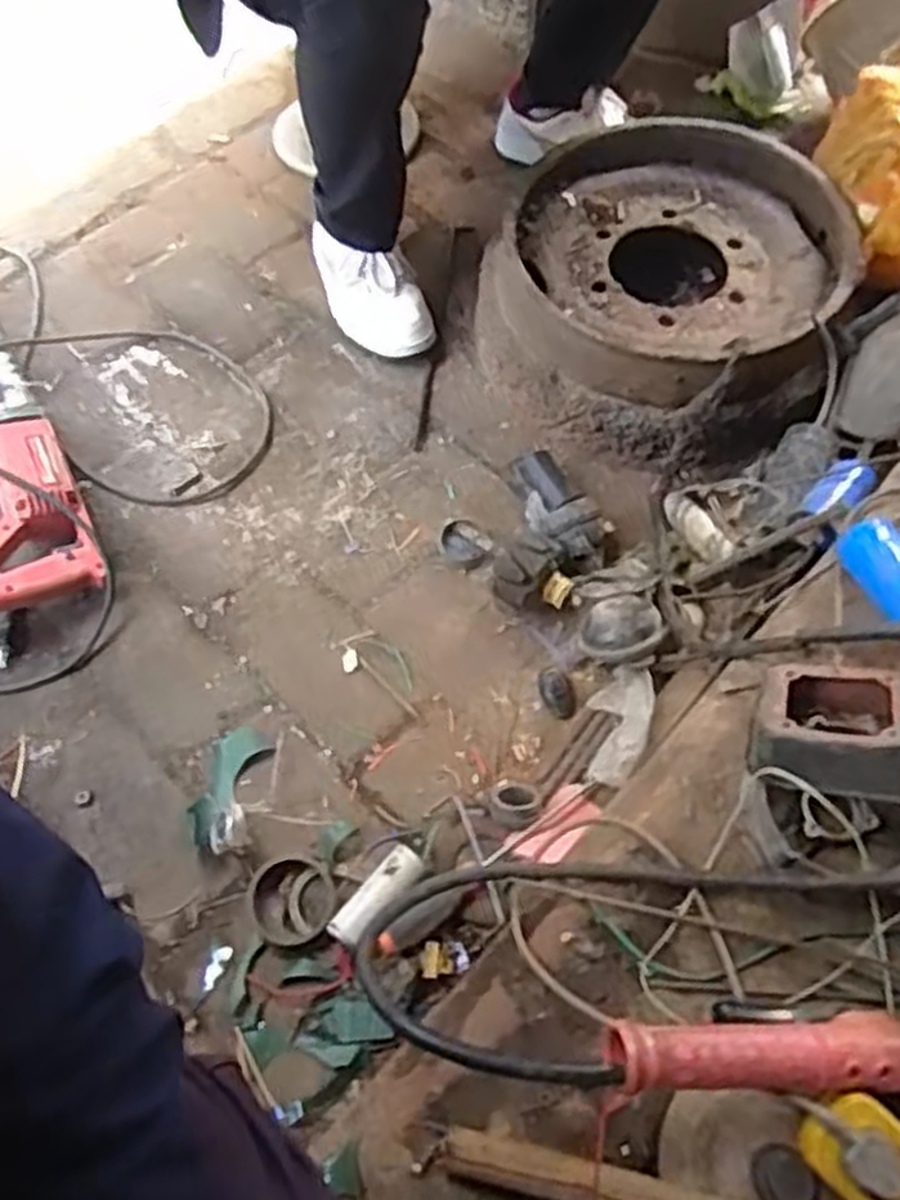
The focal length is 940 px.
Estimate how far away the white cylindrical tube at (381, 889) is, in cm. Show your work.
Endpoints: (415, 852), (336, 941)
Real size: about 10.8 cm
Size in pixels = sqrt((415 - 336)^2 + (941 - 852)^2) = 119 px
Depth = focal length * real size / size in pixels = 940 * 10.8 / 119 = 85.3 cm
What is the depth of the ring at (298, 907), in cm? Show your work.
Endpoints: (292, 854), (292, 949)
Real size: about 8.7 cm
Size in pixels = 949 - 854 = 95 px
Depth = focal length * real size / size in pixels = 940 * 8.7 / 95 = 86.1 cm
